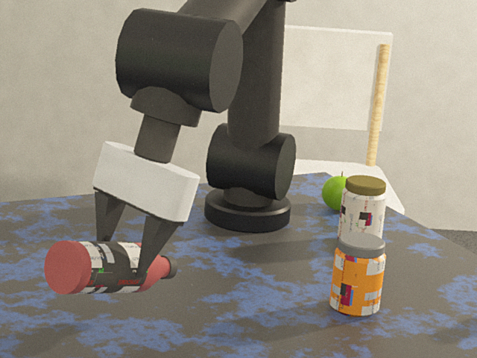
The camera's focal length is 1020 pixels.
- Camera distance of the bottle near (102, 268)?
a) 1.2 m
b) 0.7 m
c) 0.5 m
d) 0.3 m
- a) 1.2 m
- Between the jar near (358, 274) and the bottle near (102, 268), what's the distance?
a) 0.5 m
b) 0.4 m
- b) 0.4 m
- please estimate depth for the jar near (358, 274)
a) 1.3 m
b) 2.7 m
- a) 1.3 m
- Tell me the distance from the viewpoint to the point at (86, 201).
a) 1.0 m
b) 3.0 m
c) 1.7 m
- c) 1.7 m
